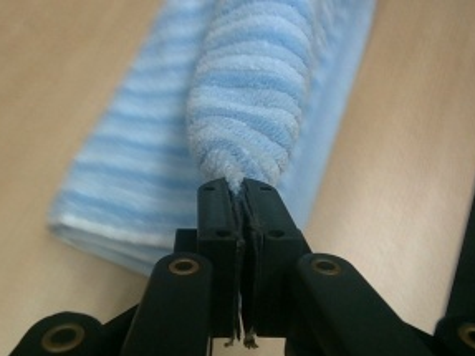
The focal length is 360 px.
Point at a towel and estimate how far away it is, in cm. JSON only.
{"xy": [225, 111], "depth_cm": 15.3}
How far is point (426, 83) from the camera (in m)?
0.22
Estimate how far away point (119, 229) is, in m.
0.19
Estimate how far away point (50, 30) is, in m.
0.26
